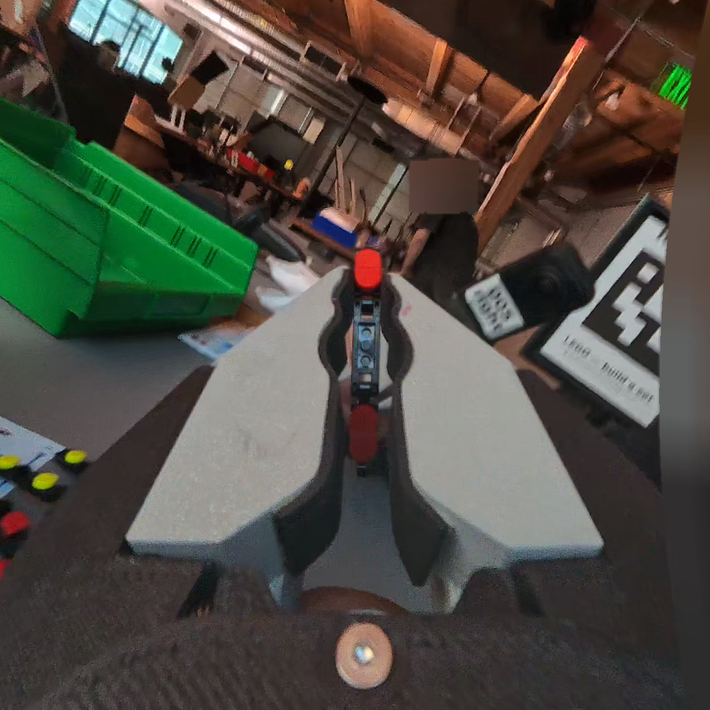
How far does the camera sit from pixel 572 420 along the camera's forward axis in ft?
0.272

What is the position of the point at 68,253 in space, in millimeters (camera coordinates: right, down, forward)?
(-189, -69, 322)

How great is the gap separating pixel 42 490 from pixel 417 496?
19.5 cm

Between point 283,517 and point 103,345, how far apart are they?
0.351 metres

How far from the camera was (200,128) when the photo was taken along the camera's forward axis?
3.698 meters

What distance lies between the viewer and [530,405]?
8.6 cm

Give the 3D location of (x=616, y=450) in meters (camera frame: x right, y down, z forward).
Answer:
(0.042, 0.015, 0.078)

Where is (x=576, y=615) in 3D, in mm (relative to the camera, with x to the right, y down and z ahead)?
(26, 30, 59)

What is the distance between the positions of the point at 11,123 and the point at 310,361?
0.573 meters

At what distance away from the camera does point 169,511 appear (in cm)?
7.1

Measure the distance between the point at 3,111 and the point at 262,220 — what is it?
40.8 centimetres

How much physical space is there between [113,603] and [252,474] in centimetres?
2.3

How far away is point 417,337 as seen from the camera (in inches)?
4.05

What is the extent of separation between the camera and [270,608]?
0.060 m

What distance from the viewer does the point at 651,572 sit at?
6.2cm

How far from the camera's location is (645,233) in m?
0.704

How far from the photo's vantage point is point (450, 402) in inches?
3.43
